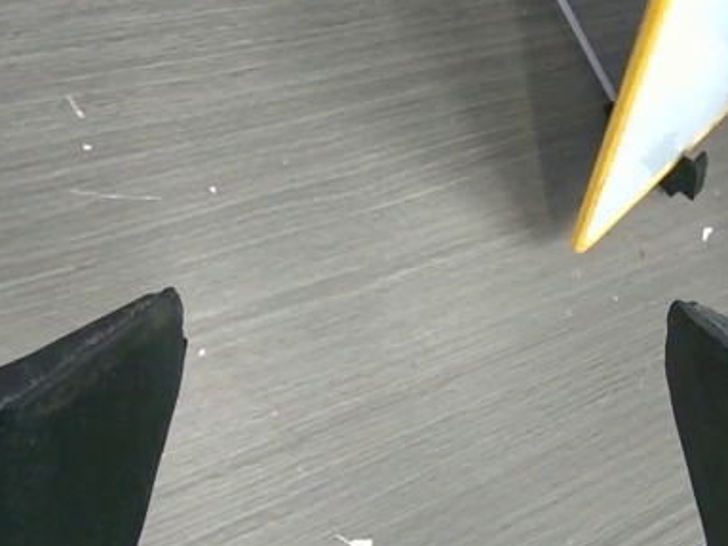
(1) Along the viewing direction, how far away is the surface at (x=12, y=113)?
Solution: 343 mm
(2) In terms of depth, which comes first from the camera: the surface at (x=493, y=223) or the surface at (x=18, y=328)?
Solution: the surface at (x=18, y=328)
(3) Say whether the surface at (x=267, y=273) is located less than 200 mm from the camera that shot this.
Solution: nope
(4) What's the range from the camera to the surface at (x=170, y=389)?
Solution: 146 mm
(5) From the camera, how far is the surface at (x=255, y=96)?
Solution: 382 mm
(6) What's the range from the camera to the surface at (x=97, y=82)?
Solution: 355 mm
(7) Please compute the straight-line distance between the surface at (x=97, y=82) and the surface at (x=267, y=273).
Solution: 111 mm
